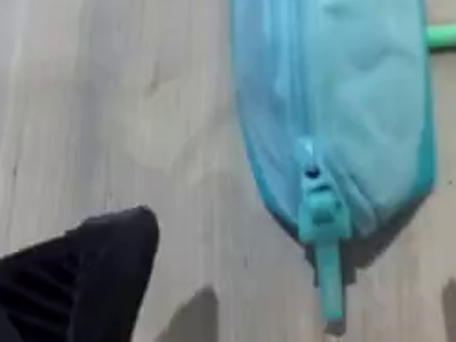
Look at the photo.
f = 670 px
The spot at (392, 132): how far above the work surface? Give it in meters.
About 0.057 metres

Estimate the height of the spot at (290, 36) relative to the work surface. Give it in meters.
About 0.091 metres

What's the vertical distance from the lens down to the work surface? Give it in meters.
About 0.288 metres

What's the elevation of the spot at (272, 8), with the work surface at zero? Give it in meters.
About 0.092 metres

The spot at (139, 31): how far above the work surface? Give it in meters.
About 0.000 metres

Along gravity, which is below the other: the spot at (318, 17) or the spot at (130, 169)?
The spot at (130, 169)

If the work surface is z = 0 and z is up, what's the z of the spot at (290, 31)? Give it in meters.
About 0.091 metres

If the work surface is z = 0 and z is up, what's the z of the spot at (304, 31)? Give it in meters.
About 0.090 metres

